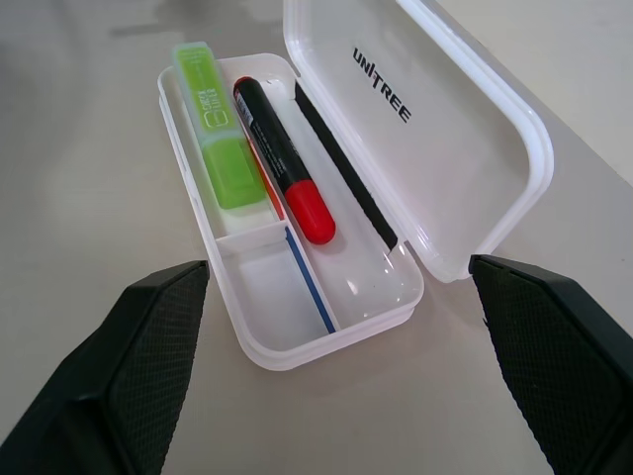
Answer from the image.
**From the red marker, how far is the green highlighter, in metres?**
Approximately 0.038 m.

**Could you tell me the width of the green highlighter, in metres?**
Approximately 0.027 m.

